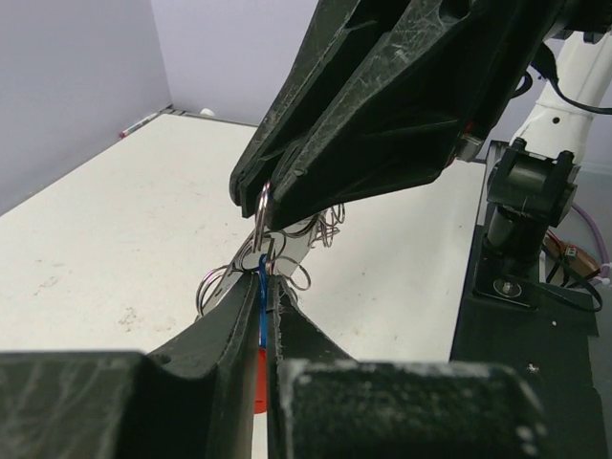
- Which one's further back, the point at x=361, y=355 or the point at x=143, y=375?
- The point at x=361, y=355.
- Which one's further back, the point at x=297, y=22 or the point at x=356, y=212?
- The point at x=297, y=22.
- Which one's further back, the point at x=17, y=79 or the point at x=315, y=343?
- The point at x=17, y=79.
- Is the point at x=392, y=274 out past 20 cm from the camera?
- Yes.
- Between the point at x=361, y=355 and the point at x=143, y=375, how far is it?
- 42.6 cm.
